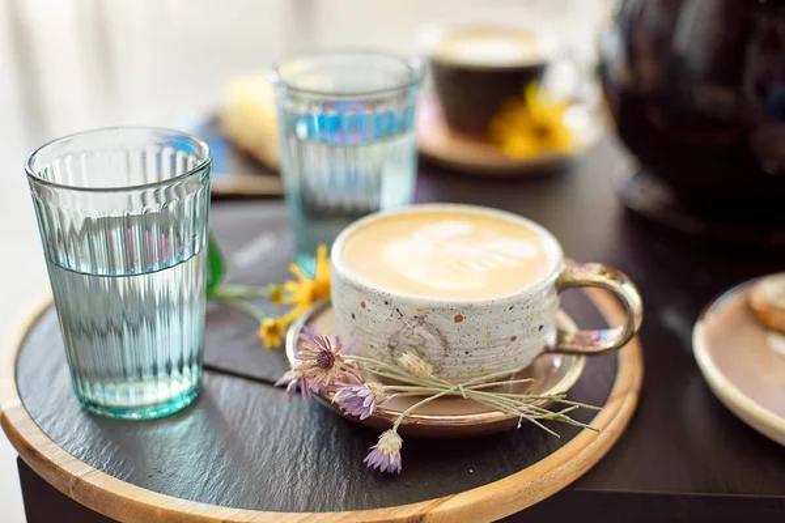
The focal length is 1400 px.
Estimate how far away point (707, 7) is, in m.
0.72
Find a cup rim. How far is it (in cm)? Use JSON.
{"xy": [445, 208], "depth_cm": 68.5}
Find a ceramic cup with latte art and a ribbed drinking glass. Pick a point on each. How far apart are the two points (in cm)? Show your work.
Ceramic cup with latte art: at (465, 290), depth ≈ 61.1 cm
Ribbed drinking glass: at (126, 262), depth ≈ 59.8 cm
Offset in the image plane ≈ 14.6 cm
Depth offset = 61.1 - 59.8 = 1.3 cm
Straight-line distance = √(offset in the image plane² + depth offset²) = √(14.6² + 1.3²) = 14.7 cm
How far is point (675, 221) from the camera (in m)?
0.83
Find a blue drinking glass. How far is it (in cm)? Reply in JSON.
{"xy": [344, 140], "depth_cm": 72.8}
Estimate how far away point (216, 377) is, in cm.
66.0
